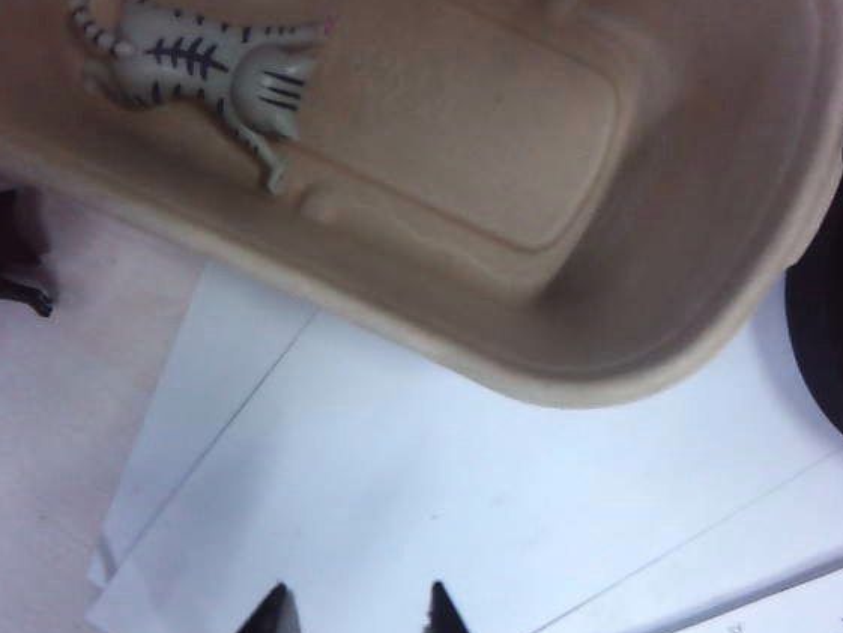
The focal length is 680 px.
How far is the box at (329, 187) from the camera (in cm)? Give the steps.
Physical size ≈ 15.3 cm
Opposite edges: (39, 187), (836, 187)
Size in pixels = 836 - 39 = 797 px
Depth = focal length * physical size / size in pixels = 680 * 15.3 / 797 = 13.1 cm
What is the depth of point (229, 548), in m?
0.182
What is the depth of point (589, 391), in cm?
13.2
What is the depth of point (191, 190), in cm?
15.1
